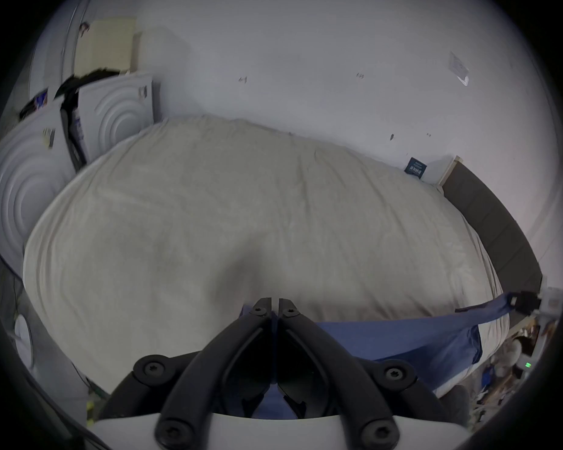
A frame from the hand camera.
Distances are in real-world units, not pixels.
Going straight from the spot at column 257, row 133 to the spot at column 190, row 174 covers 18 inches.
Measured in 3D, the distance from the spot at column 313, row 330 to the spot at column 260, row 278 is 8 inches.
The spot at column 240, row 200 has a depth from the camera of 15 inches.
